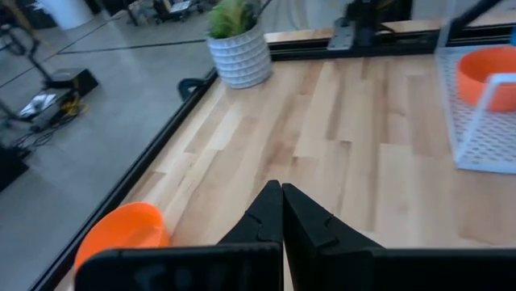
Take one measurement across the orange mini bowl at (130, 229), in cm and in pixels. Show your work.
Physical span ≈ 11.0 cm
Edges: (81, 243), (163, 220)
Span in pixels = √((163 − 81)² + (243 − 220)²) = 85 px
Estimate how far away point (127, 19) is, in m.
4.815
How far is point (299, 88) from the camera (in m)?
0.572
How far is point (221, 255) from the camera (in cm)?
3.5
